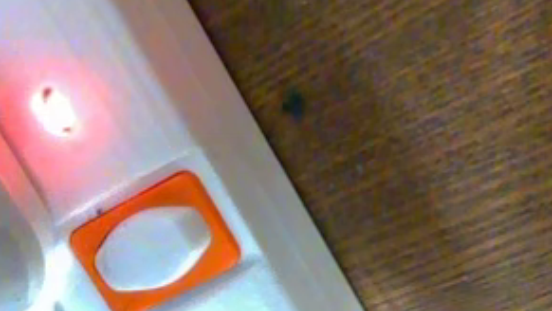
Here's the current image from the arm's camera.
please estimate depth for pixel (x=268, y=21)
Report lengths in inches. Maybe 3.8 in.
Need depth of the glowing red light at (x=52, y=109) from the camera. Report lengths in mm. Depth: 87 mm.
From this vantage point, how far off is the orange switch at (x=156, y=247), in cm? Around 8.9 cm.
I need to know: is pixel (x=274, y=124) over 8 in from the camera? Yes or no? No
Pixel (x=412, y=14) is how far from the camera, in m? 0.087 m, roughly.
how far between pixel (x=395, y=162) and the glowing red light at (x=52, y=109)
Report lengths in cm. approx 5.0 cm
